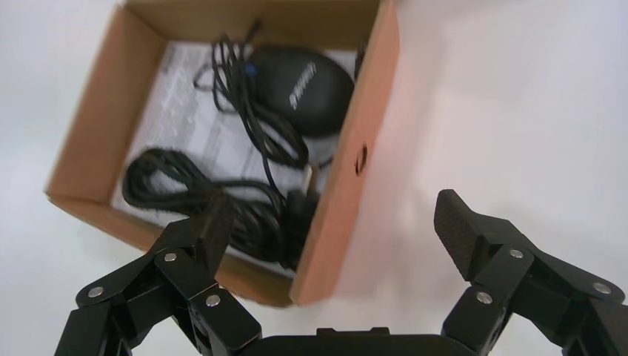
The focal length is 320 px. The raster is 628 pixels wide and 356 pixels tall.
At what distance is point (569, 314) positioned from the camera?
0.294 ft

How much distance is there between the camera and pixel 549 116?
0.20m

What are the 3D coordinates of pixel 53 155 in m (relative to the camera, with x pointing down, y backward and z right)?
(-0.027, -0.333, -0.273)

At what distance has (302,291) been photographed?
161 millimetres

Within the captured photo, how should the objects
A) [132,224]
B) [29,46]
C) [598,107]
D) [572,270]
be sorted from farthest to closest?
1. [29,46]
2. [132,224]
3. [598,107]
4. [572,270]

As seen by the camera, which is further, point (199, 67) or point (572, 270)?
point (199, 67)

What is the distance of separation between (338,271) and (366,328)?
40mm

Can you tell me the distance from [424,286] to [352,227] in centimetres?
5.8

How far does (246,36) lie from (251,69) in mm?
45

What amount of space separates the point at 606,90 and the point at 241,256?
0.25 meters

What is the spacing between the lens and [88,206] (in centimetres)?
27.0

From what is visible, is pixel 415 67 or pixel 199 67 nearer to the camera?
pixel 415 67

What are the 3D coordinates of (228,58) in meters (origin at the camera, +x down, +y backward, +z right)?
(-0.100, -0.263, -0.071)

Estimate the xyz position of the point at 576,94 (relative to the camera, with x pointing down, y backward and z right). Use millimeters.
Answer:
(-52, -192, 157)

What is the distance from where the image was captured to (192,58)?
1.014 feet

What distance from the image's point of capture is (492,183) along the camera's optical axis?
19.9 centimetres

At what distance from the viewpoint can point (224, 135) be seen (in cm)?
27.7

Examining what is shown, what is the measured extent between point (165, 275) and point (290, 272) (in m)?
0.14

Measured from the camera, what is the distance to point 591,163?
0.604 ft

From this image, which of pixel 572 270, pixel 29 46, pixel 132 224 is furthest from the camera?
pixel 29 46

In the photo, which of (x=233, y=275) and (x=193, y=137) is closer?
(x=233, y=275)

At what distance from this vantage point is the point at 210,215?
0.13 meters

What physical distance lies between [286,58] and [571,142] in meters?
0.19
